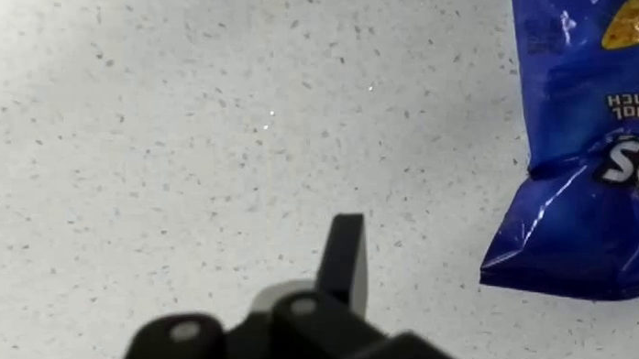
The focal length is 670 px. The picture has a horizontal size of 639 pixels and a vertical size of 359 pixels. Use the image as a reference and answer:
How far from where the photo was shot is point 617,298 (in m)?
0.239

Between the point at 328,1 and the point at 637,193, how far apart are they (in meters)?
0.134

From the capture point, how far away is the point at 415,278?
12.28 inches

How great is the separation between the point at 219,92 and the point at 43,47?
0.068 m

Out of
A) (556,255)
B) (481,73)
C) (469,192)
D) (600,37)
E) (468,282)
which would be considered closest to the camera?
(600,37)

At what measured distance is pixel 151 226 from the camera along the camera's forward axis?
1.021ft

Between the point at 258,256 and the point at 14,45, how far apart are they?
13.0cm

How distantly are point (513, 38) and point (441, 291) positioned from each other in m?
0.126

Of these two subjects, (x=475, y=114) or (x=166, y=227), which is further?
(x=166, y=227)

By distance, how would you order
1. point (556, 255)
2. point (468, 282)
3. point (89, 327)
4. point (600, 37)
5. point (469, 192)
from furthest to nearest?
point (89, 327)
point (468, 282)
point (469, 192)
point (556, 255)
point (600, 37)

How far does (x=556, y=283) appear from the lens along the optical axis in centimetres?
24.2

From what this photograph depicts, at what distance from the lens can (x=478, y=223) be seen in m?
0.294

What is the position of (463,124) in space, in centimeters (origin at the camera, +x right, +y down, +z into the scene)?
(6.0, -2.3, 27.1)

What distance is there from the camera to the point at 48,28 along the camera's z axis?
0.892 ft

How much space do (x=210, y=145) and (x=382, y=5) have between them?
0.093 meters

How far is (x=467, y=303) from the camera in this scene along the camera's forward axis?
12.43 inches

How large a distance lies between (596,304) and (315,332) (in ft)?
0.809

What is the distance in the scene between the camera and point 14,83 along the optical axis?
28.4cm

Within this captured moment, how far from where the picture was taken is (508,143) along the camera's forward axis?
0.898ft

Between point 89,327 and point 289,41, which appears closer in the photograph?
point 289,41

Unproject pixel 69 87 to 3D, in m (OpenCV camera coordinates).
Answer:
(-0.098, -0.037, 0.283)

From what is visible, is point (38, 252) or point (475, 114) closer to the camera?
point (475, 114)

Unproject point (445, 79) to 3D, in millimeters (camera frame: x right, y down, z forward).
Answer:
(50, -40, 263)
